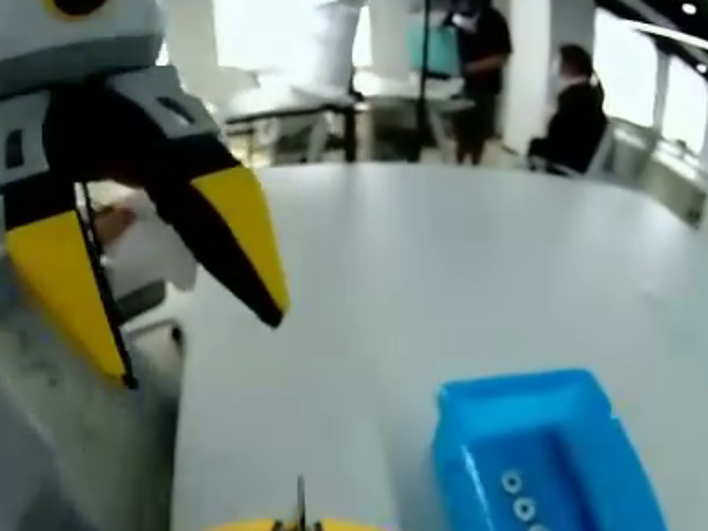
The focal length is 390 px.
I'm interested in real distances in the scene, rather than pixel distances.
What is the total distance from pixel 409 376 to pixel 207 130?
9.11 inches

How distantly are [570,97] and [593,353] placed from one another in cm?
154.9

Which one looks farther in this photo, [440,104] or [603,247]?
[440,104]

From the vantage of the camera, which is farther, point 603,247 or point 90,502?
point 603,247

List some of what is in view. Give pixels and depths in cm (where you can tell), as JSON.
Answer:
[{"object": "blue container", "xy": [628, 491]}, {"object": "tweezers", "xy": [301, 499]}, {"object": "white tabletop", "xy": [437, 263], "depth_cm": 43.5}]

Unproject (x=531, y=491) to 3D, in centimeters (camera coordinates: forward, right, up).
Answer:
(20.2, 12.2, -13.8)

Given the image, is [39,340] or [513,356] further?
[513,356]

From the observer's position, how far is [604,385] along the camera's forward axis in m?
0.29

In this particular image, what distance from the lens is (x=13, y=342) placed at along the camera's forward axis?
0.16m

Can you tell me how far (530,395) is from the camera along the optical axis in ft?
0.75

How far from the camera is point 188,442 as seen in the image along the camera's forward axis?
0.22m

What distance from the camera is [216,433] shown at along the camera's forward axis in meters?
0.23

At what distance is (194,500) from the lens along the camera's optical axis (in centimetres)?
18.3

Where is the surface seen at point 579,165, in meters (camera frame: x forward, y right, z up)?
(1.497, 1.014, 0.482)

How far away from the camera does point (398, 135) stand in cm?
268.2

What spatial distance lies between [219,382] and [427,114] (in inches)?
88.71

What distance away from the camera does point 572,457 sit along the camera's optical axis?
0.22m

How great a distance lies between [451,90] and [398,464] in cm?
233.5
